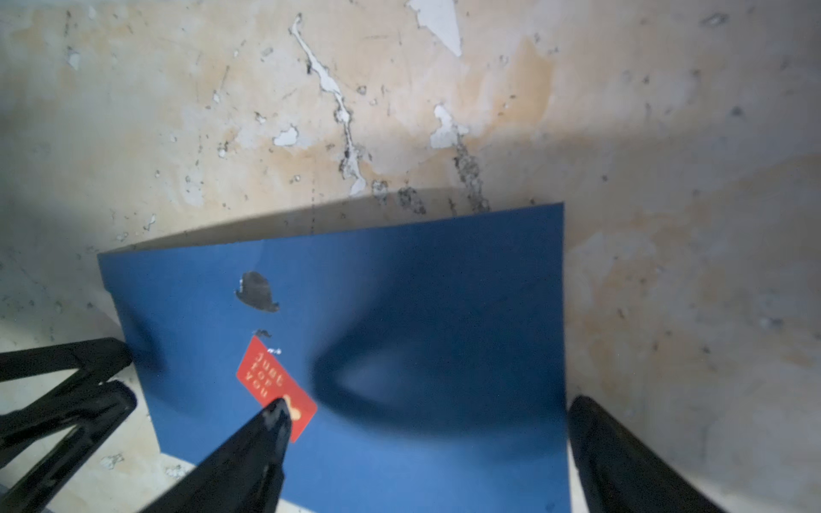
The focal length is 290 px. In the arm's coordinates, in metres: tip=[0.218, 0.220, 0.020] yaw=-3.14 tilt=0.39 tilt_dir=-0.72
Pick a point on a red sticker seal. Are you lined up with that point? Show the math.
Red sticker seal: at (263, 376)
Spot straight below the gripper: (427, 400)
Offset right in the image ≈ -0.072 m
Offset up in the image ≈ -0.006 m (measured parallel to the ground, though from here the point appears above the landing spot)
Image right, in the arm's axes = (cos(yaw), sin(yaw)) = (cos(-3.14), sin(-3.14)) = (-1.000, -0.002)
Image up, in the arm's axes = (-sin(yaw), cos(yaw)) = (0.002, -1.000)
Move = offset right · image right + offset up · image up = -0.072 · (-1.000, -0.002) + (-0.006) · (0.002, -1.000) = (0.072, 0.006) m
New position = tip + move = (0.218, 0.220) + (0.072, 0.006) = (0.290, 0.226) m
Length of the move = √(0.072² + 0.006²) = 0.072 m
Lined up (within 0.02 m)? 0.072 ≥ 0.02, so no
